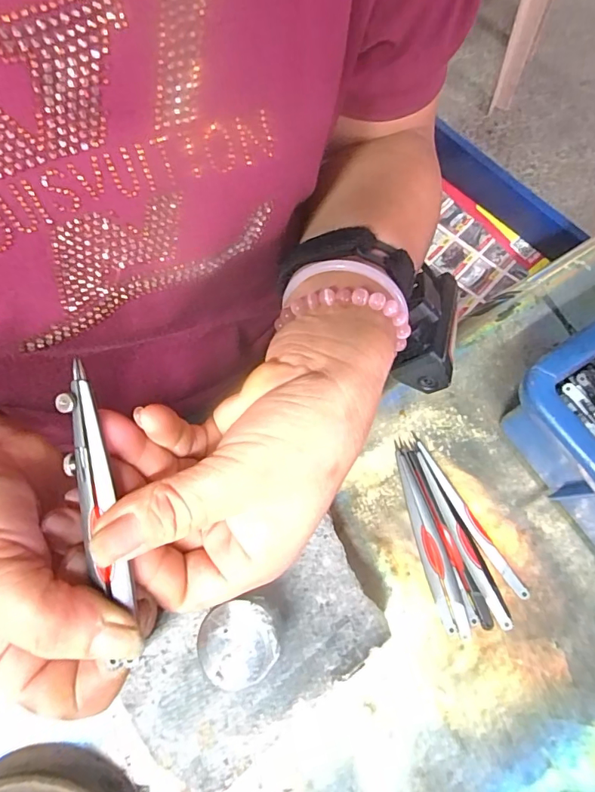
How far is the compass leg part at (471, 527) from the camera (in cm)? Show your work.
Endpoints: (413, 441), (525, 599)
Physical span ~ 11.5 cm
Span in the image = sqrt((525 - 413)**2 + (599 - 441)**2) = 194 px
Focal length ~ 450 px
Depth = focal length * physical span / span in the image = 450 * 11.5 / 194 = 26.7 cm
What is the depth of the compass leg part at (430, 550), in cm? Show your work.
Endpoints: (397, 443), (449, 635)
Physical span ~ 11.5 cm
Span in the image = sqrt((449 - 397)**2 + (635 - 443)**2) = 199 px
Depth = focal length * physical span / span in the image = 450 * 11.5 / 199 = 26.0 cm
